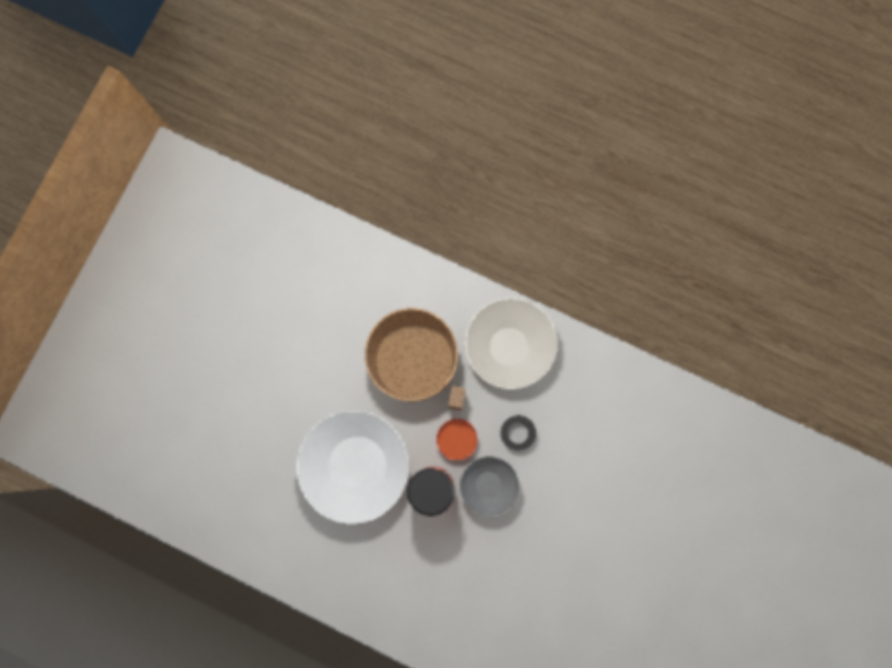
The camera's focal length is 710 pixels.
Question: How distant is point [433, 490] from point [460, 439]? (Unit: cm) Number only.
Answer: 14

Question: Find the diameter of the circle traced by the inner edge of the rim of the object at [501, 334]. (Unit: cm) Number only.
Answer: 13

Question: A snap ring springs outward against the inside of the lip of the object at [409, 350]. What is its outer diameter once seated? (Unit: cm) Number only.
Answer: 13

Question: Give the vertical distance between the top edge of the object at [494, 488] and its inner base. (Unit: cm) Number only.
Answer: 4

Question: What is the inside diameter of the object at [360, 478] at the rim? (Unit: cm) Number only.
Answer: 16

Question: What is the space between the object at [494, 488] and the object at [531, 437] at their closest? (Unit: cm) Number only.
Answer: 2

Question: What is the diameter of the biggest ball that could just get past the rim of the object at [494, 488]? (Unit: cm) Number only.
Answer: 9

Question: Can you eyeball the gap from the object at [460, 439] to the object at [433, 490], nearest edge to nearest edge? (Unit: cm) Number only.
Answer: 2

